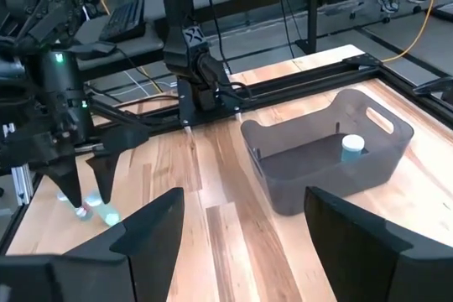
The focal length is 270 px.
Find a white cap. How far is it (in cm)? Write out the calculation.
Position in the image: (353, 143)
Edge pixels: (342, 143), (364, 143)
Span in the image = 364 - 342 = 22 px
Real span: about 2.7 cm
Distance from the camera = focal length * real span / span in the image = 270 * 2.7 / 22 = 33.1 cm
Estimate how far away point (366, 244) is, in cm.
6.7
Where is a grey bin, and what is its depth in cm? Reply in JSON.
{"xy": [294, 147], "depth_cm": 45.7}
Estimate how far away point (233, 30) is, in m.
3.216
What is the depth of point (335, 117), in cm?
44.5
